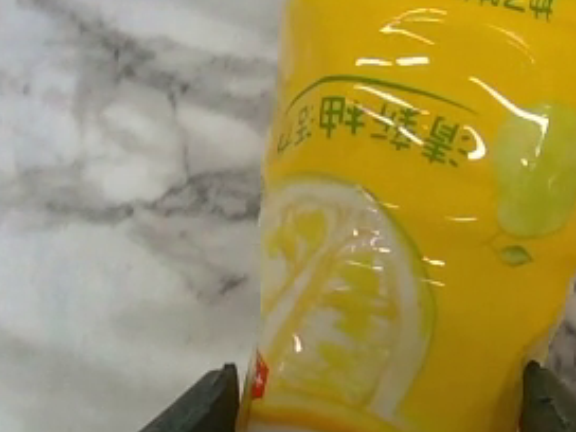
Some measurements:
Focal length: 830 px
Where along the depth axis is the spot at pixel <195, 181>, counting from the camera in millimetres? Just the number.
203
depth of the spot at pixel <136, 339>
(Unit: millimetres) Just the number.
205
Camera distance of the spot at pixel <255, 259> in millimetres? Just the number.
199
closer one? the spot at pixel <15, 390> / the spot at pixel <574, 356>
spot at pixel <574, 356>
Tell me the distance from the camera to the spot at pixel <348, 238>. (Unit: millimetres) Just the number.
125
